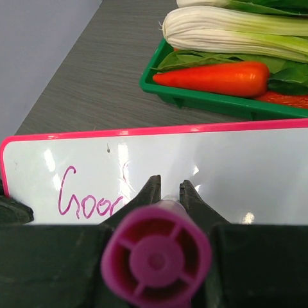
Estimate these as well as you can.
1. As seen in the photo, which lies farther from the camera: point (54,105) or the marker at (156,256)?
In this photo, of point (54,105) and the marker at (156,256), the more distant one is point (54,105).
2. I want to know how far point (88,103) is from the camera.
The range from the camera to point (88,103) is 54.7 cm.
3. ok so point (229,180) and point (55,59), which one is further away from the camera in this shot
Looking at point (229,180) and point (55,59), the one further back is point (55,59).
